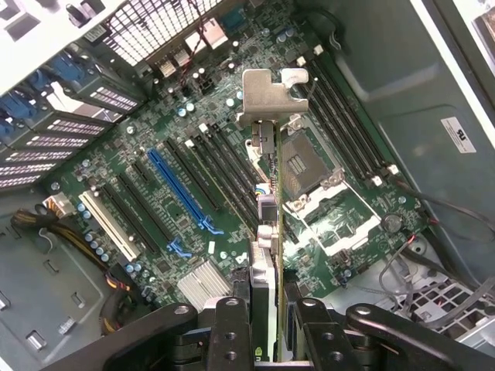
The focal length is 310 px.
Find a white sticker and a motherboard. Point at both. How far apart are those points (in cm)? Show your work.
White sticker: pixel (452, 127), depth: about 21.8 cm
Motherboard: pixel (164, 191), depth: about 32.3 cm
Difference in the image plane: about 24.1 cm
Depth difference = 32.3 - 21.8 = 10.5 cm
Total distance = sqrt(difference in the image plane^2 + depth difference^2) = sqrt(24.1^2 + 10.5^2) = 26.3 cm
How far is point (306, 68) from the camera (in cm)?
30.8
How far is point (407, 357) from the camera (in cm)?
8.8
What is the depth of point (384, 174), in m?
0.314
